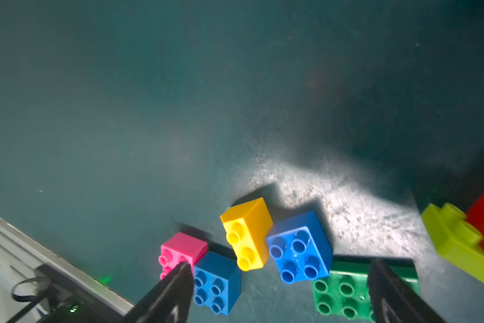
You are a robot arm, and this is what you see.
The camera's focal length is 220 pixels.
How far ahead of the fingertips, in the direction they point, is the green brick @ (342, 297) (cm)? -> 2.4 centimetres or so.
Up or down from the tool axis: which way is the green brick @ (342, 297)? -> Shift down.
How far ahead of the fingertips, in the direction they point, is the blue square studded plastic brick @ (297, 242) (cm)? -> 3.3 centimetres or so.
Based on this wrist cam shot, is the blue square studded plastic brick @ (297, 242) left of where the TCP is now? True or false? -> False
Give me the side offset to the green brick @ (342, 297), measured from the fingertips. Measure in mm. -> Estimate: 44 millimetres to the right.
